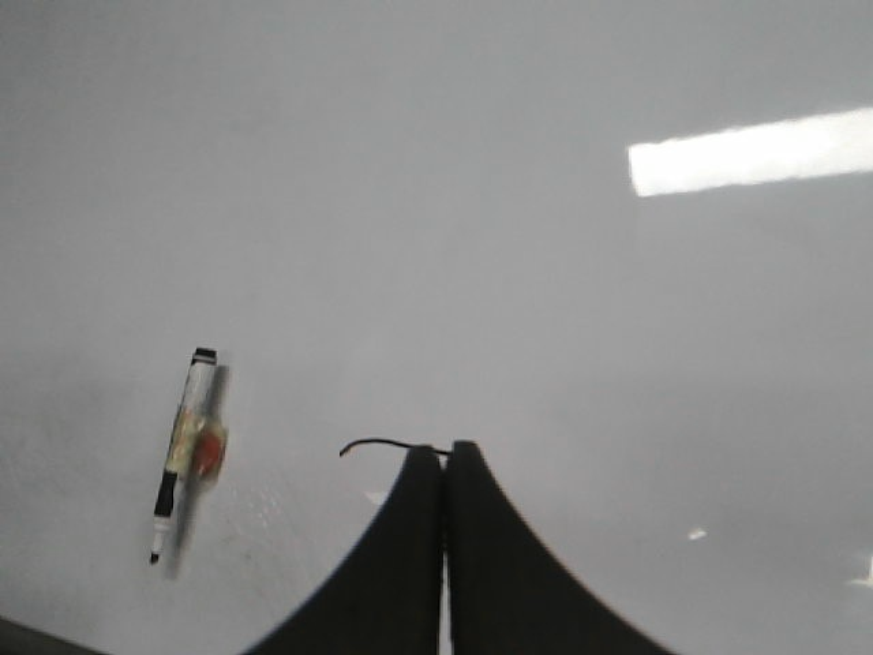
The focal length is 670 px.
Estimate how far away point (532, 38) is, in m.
0.40
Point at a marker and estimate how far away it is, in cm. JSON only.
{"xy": [188, 422], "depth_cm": 42.1}
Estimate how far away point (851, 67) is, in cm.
31.3
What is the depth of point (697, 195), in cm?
33.4
